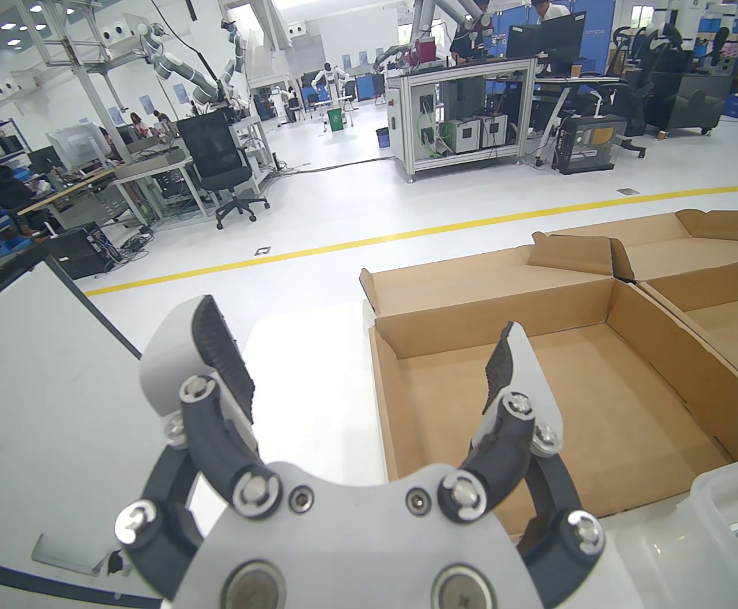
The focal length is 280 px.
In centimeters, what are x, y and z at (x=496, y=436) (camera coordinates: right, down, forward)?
(3.7, 3.5, 7.3)

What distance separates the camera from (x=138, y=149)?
3257 mm

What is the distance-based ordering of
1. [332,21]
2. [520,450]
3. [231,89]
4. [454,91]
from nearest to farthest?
1. [520,450]
2. [454,91]
3. [231,89]
4. [332,21]

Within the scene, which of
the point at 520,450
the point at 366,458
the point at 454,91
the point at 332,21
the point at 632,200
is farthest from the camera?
the point at 332,21

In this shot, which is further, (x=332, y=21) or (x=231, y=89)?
(x=332, y=21)

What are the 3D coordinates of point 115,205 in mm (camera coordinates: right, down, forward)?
(-3182, -1341, 3405)

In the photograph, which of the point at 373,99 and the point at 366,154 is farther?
the point at 373,99

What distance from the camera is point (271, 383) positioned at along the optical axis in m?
0.394

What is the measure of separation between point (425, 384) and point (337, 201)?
275.4cm

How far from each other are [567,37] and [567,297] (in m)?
3.116

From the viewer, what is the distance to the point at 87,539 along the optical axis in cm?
35.5

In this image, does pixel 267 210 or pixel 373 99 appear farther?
pixel 373 99

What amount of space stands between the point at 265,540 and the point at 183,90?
491.2 cm

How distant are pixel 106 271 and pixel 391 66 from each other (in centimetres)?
396.4

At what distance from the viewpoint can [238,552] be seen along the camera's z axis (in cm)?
5.1

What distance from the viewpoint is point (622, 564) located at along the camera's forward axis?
0.181 metres

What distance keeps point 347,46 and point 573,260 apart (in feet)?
20.718

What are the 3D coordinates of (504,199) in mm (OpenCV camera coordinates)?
(1194, -897, 2234)

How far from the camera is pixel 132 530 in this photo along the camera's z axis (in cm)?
5.8

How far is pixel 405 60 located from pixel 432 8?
0.465 meters

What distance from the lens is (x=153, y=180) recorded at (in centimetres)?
325.5

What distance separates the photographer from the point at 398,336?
0.361 meters

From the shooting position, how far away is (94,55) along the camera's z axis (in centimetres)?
302.1
